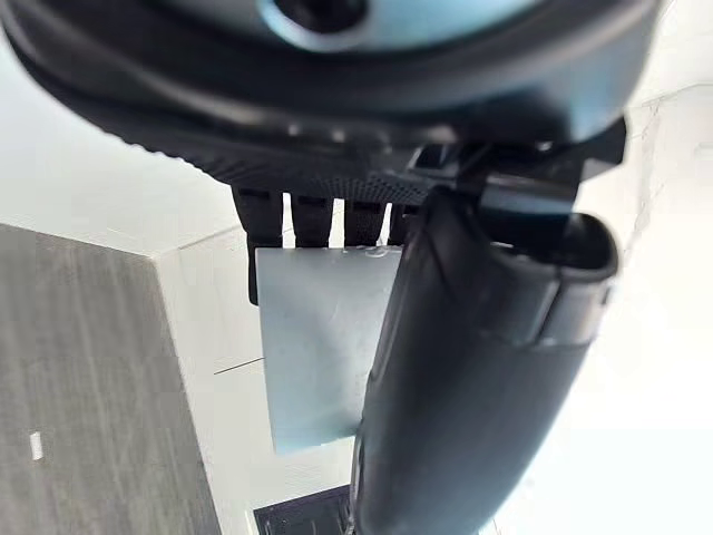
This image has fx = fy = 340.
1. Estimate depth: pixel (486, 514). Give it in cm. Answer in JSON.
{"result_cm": 7.0}
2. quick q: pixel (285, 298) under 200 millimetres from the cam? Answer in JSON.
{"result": true}
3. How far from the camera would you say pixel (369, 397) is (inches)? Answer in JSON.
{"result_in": 3.1}
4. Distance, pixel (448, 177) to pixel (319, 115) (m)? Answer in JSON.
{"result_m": 0.025}
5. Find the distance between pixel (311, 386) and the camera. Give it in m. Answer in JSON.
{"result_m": 0.113}
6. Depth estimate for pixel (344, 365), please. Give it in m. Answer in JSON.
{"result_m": 0.115}
